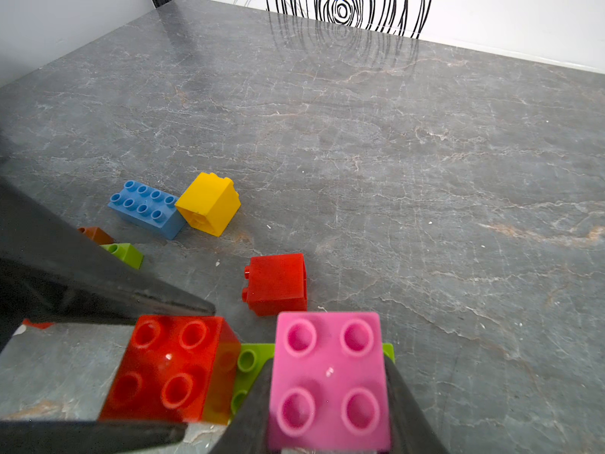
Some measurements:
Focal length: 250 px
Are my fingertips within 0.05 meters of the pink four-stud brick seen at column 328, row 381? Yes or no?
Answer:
yes
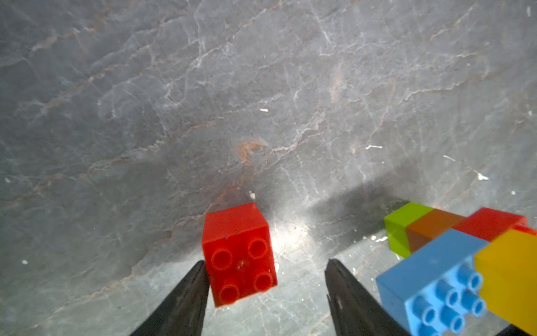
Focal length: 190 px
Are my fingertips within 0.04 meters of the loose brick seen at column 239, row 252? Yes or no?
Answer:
yes
